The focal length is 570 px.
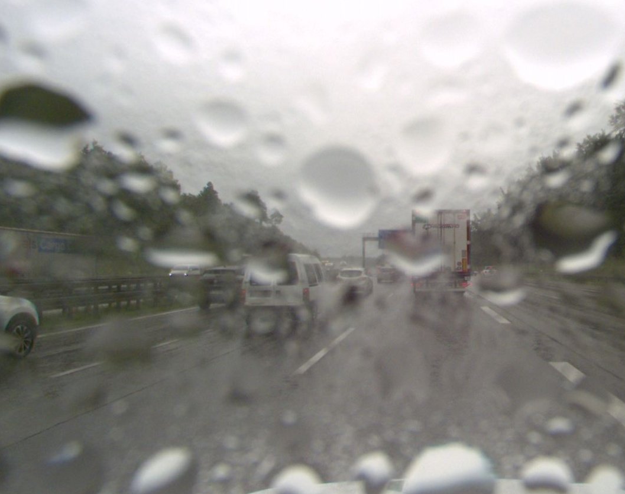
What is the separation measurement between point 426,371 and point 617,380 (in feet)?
59.5

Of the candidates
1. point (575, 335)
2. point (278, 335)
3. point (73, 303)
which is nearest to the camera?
point (575, 335)

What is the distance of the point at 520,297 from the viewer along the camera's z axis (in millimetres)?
23772

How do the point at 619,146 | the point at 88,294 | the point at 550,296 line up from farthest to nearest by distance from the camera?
the point at 619,146
the point at 550,296
the point at 88,294

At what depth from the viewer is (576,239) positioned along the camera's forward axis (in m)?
73.7

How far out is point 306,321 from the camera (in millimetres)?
14297

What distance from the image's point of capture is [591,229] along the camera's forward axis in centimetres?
7063

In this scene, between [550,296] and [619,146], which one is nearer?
[550,296]

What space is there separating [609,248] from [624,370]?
71.7m

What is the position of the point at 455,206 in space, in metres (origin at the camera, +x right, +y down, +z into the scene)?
(6.49, -1.79, 24.67)

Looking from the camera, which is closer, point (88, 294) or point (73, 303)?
point (73, 303)

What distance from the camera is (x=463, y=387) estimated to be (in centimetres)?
2433

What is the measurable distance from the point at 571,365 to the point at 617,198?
2316 inches

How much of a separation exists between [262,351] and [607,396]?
958 centimetres

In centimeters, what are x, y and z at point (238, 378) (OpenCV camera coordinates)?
(-160, 315, 1438)

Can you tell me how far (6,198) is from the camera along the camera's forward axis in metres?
75.9

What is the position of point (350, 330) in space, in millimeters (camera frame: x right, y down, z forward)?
(1042, 1961, 13665)

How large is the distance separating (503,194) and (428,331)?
267 inches

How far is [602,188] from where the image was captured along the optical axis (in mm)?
64363

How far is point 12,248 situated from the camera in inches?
1568

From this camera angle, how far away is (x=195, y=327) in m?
21.8

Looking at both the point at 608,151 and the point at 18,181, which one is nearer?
the point at 608,151

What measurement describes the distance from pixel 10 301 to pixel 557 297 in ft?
69.4
